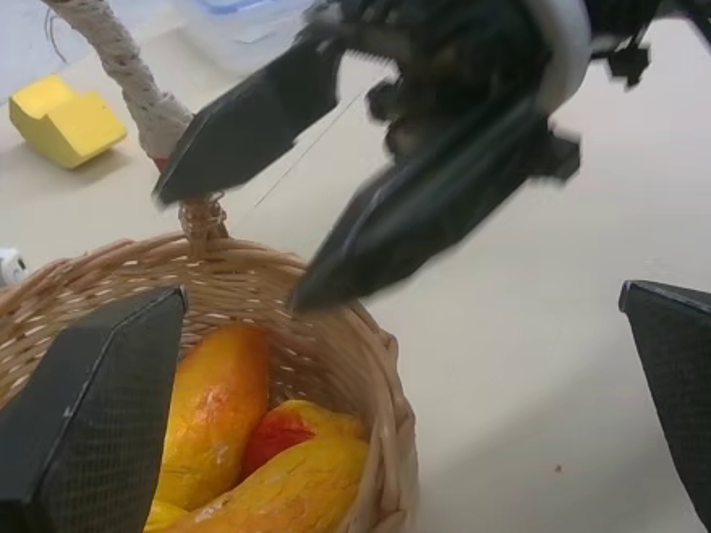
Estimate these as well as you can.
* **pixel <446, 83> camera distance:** 17cm
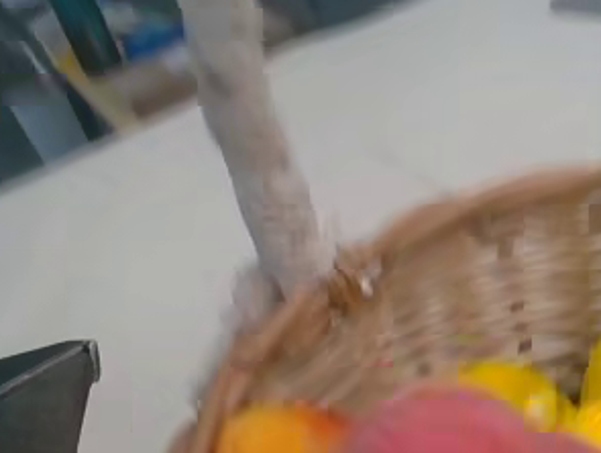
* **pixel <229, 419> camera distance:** 17cm
